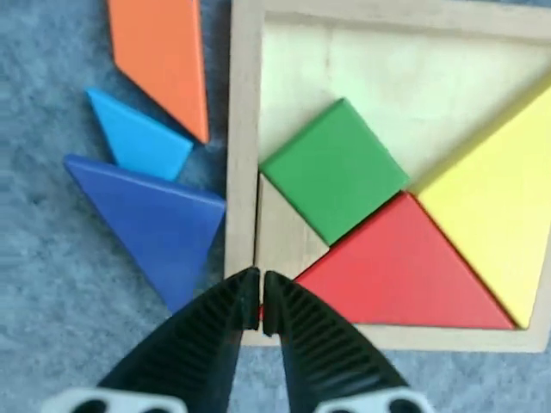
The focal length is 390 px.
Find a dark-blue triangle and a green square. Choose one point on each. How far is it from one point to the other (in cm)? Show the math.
Dark-blue triangle: pixel (151, 218), depth ≈ 11.8 cm
Green square: pixel (333, 168), depth ≈ 12.3 cm
Gap in the image plane ≈ 5.8 cm
Depth gap = 12.3 - 11.8 = 0.5 cm
Straight-line distance = √(gap in the image plane² + depth gap²) = √(5.8² + 0.5²) = 5.8 cm
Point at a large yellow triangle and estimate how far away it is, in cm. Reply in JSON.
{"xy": [492, 206], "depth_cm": 13.0}
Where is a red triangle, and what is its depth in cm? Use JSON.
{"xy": [404, 275], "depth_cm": 13.4}
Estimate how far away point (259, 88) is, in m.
0.118
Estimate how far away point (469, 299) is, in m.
0.138
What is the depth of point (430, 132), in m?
0.131
